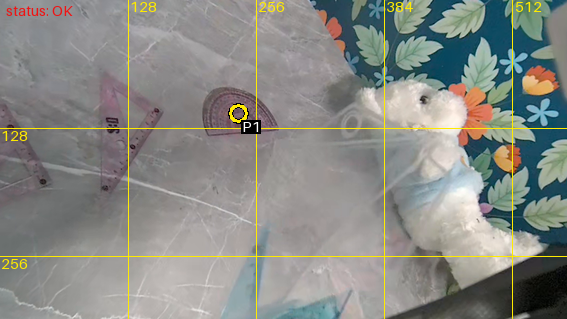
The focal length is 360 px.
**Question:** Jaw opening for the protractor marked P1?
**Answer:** 56 mm

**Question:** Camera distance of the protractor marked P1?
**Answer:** 421 mm

